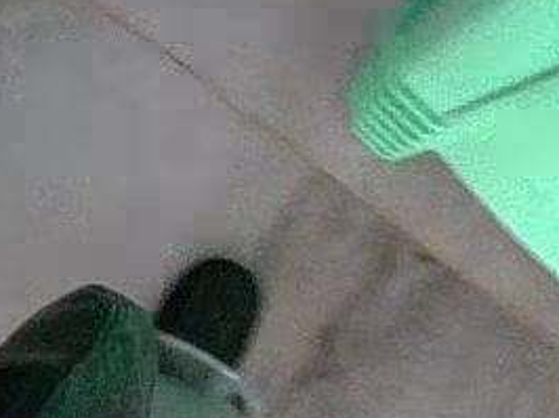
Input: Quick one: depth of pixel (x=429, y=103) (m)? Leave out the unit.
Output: 0.455
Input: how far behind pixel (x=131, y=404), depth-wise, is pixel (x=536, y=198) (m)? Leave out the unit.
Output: 0.345
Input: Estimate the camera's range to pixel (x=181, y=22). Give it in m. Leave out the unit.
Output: 0.630
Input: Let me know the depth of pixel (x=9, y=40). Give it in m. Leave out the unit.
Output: 0.626
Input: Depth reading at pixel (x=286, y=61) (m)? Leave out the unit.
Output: 0.632
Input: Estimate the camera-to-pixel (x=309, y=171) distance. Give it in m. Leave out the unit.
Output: 0.634
